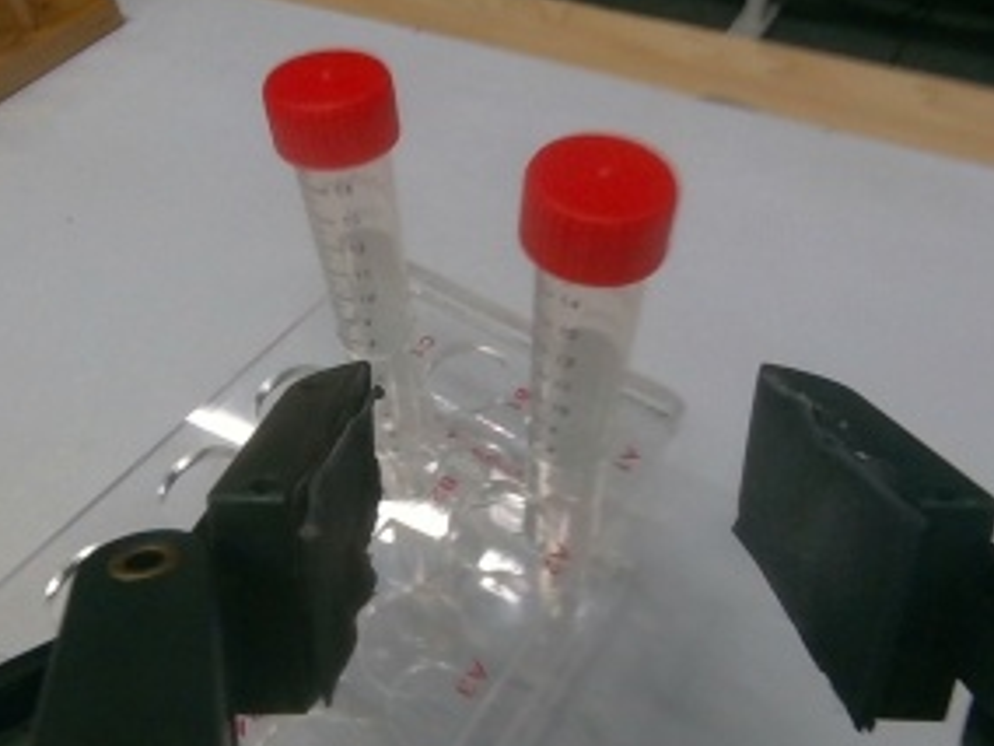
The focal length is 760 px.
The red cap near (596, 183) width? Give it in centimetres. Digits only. 2.0
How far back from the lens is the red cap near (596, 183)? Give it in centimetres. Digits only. 9.9
